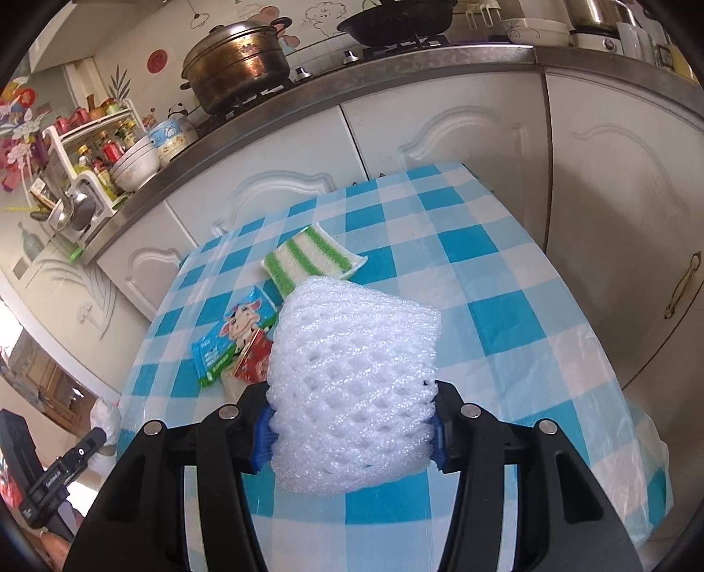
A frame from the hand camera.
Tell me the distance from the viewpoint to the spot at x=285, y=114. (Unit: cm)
I'd estimate 36.5 cm.
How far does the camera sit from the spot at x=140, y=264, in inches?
Looks like 22.5 in.
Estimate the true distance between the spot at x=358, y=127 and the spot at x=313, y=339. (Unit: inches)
Around 17.1 in, point to point.
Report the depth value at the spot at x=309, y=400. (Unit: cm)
The camera is 8.5 cm from the spot at x=309, y=400.
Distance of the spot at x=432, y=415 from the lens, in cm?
I'd say 8.5 cm.
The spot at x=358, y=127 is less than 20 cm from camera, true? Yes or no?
No
